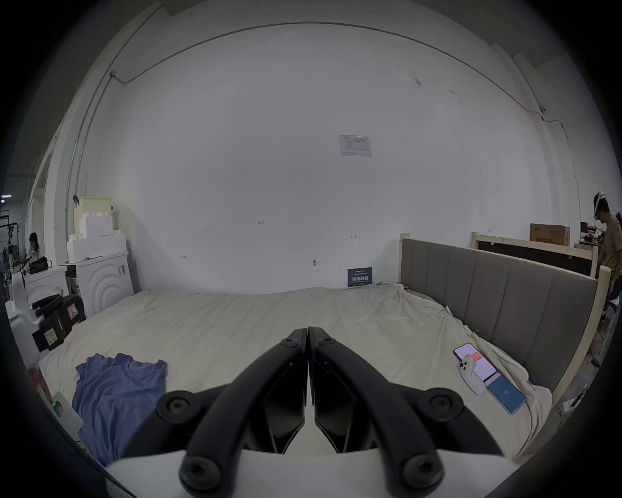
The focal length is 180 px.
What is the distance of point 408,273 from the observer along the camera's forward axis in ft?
3.33

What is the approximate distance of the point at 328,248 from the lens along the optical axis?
47.82 inches

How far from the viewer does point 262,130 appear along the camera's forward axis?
1.09 metres

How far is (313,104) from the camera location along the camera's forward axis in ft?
3.53

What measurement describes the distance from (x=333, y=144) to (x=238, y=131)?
69.2 centimetres

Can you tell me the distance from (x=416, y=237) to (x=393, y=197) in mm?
342

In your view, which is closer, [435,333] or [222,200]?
[435,333]

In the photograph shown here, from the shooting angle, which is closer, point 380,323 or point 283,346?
point 283,346

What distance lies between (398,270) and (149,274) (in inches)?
80.36

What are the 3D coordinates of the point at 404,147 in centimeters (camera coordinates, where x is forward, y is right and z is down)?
(113.3, 69.9, -76.8)

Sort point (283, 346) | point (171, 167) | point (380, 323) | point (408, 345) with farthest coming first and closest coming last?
point (171, 167) → point (380, 323) → point (408, 345) → point (283, 346)

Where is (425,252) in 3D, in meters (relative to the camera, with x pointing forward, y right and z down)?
(0.849, 0.599, 0.015)

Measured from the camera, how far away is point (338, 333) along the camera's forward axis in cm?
66.0

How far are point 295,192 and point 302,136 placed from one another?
40.9cm

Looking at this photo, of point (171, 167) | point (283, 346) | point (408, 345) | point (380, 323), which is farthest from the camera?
point (171, 167)

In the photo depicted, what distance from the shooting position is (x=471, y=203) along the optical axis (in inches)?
47.01

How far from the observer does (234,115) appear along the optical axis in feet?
3.49

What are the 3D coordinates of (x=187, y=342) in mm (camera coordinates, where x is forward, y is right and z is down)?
(563, -492, 368)

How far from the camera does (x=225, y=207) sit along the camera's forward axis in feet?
3.79

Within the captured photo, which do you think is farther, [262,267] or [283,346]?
[262,267]

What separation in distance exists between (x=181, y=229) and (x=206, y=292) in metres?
0.51

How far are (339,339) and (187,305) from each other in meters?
0.90

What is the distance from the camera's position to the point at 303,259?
1218 mm
